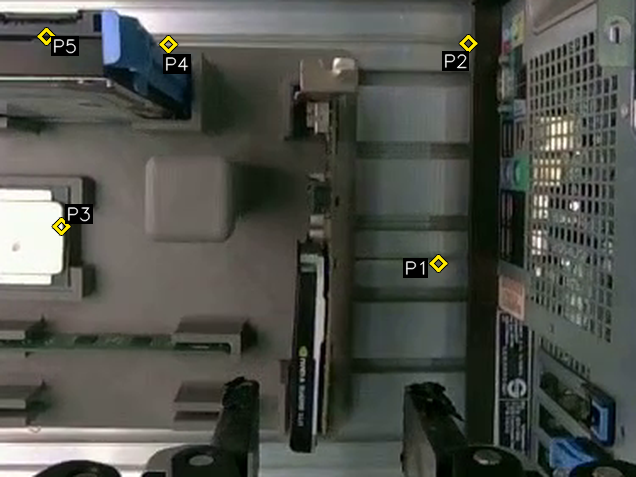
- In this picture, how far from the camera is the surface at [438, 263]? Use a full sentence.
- The estimated depth of the surface at [438, 263] from the camera is 373 mm.
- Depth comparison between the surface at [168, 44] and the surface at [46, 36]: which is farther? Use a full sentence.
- Of the surface at [168, 44] and the surface at [46, 36], the one sitting further away is the surface at [168, 44].
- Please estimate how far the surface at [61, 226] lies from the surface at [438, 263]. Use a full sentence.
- The segment joining the surface at [61, 226] and the surface at [438, 263] has a length of 202 mm.
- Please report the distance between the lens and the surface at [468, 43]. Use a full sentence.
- Along the camera's viewing axis, the surface at [468, 43] is 361 mm out.
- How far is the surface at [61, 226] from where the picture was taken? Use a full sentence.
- The photo places the surface at [61, 226] at a depth of 342 mm.
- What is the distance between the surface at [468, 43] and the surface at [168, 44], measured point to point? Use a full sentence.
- Between the surface at [468, 43] and the surface at [168, 44], the distance is 164 mm.
